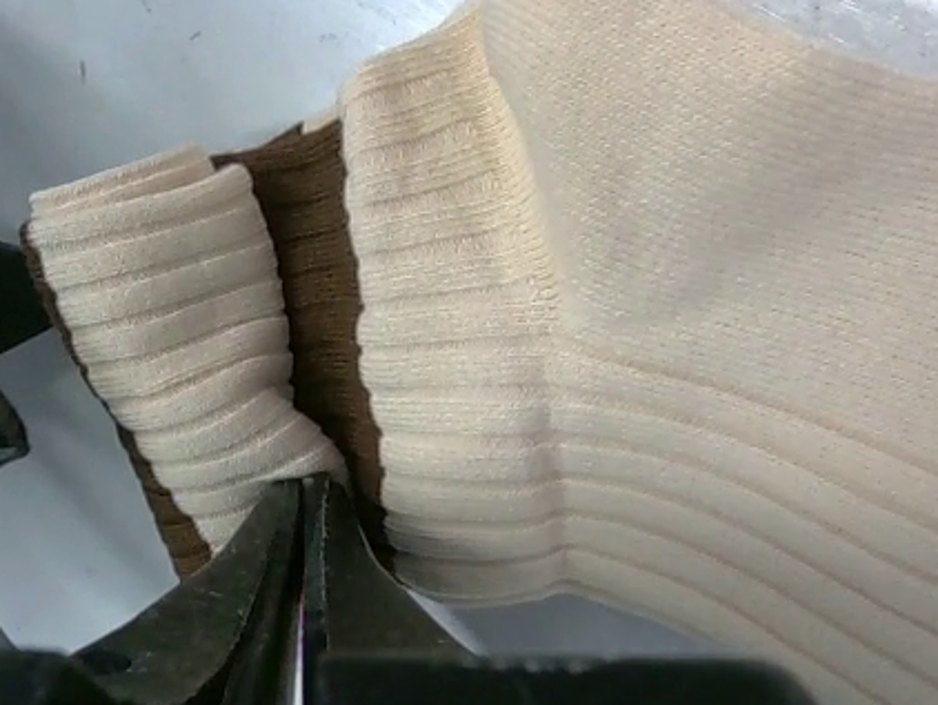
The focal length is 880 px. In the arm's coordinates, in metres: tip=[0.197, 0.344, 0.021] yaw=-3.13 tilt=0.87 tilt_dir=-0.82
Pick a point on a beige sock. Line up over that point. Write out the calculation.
Beige sock: at (694, 265)
Going straight down, the gripper lands at: (355, 480)
Offset right in the image ≈ 0.061 m
Offset up in the image ≈ 0.045 m
Image right, in the arm's axes = (cos(yaw), sin(yaw)) = (cos(-3.13), sin(-3.13)) = (-1.000, -0.012)
Image up, in the arm's axes = (-sin(yaw), cos(yaw)) = (0.012, -1.000)
Move = offset right · image right + offset up · image up = 0.061 · (-1.000, -0.012) + 0.045 · (0.012, -1.000) = (-0.060, -0.046) m
Target = tip + move = (0.197, 0.344) + (-0.060, -0.046) = (0.137, 0.298) m
Distance to move = √((-0.060)² + (-0.046)²) = 0.076 m
Lined up before the move (within 0.02 m)? 0.076 ≥ 0.02, so no
